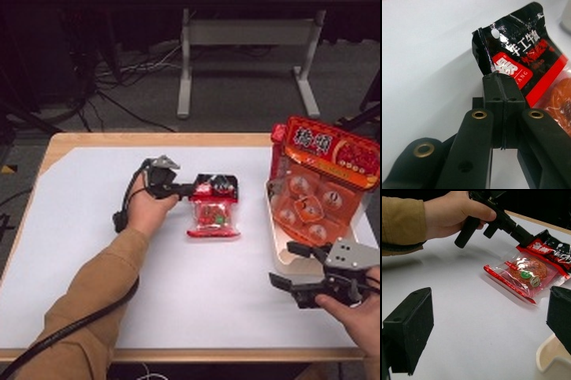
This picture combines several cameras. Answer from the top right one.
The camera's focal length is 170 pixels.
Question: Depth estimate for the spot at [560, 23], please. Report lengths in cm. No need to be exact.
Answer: 23 cm.

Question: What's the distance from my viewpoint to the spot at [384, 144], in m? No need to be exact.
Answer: 0.12 m.

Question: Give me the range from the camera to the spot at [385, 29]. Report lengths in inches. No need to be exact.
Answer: 7 in.

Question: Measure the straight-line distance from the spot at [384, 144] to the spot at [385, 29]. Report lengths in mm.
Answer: 119 mm.

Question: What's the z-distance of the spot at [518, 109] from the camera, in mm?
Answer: 83 mm.

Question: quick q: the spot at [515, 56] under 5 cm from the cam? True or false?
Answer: False.

